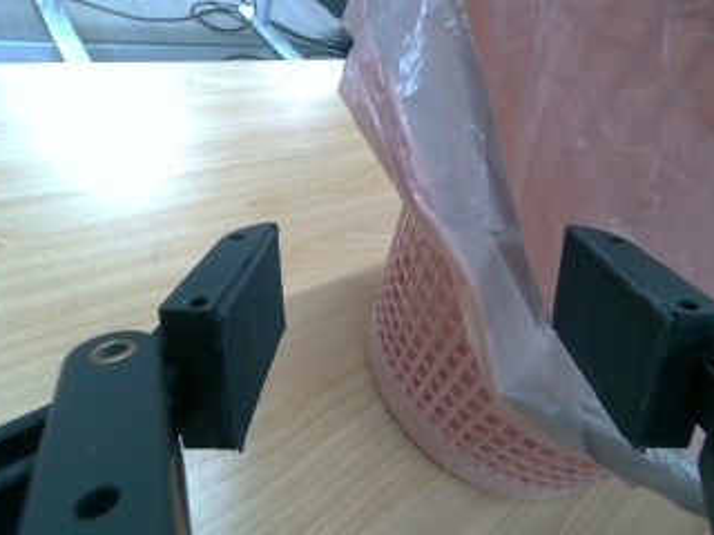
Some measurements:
The range from the camera to point x=132, y=362 is 7.1 centimetres.
The camera is separated from point x=47, y=179 by 34.0 centimetres.
Point x=47, y=228 is at a depth of 31.3 centimetres.
Along the camera's viewing axis, point x=224, y=507 is 23.3 centimetres out.
